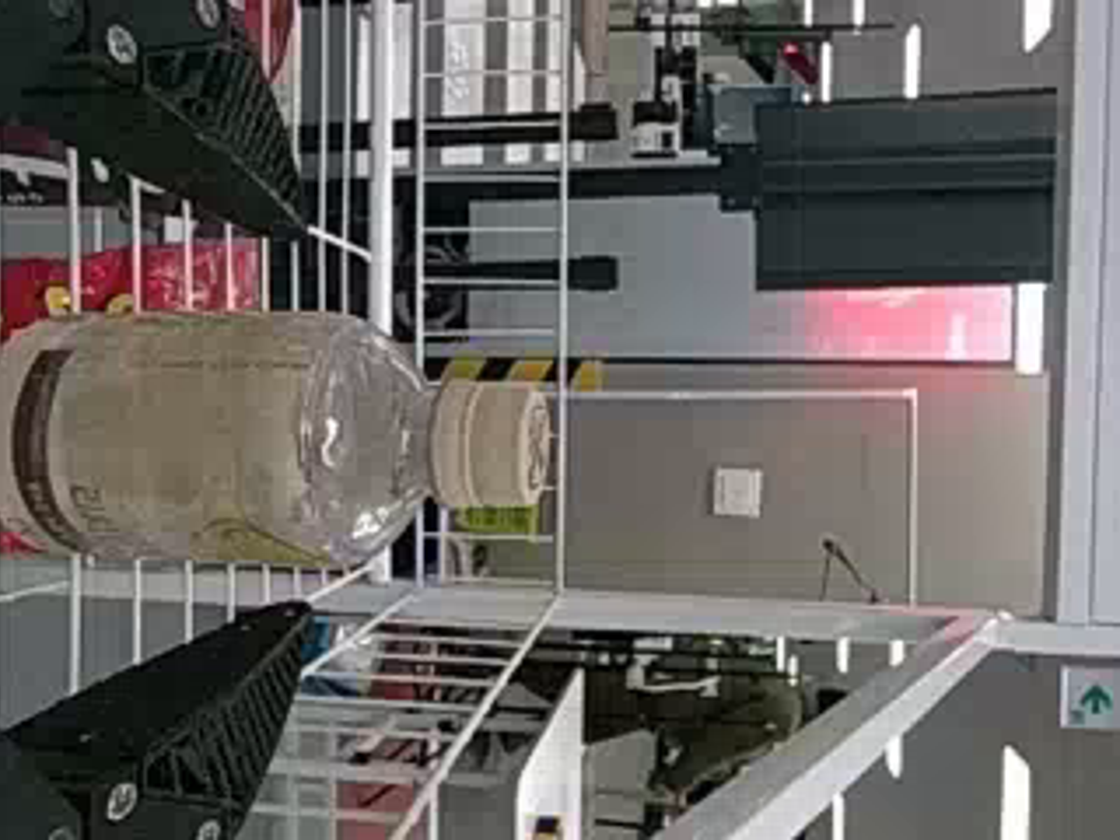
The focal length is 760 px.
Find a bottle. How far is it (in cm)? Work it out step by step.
Pixel: (204, 435)
Opposite edges: (256, 560), (265, 311)
Apparent span = sqrt((265 - 256)^2 + (560 - 311)^2) = 249 px
Actual span: about 5.8 cm
Depth = focal length * actual span / apparent span = 760 * 5.8 / 249 = 17.7 cm
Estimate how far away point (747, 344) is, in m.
2.058
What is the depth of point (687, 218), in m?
2.108
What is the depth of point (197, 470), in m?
0.162
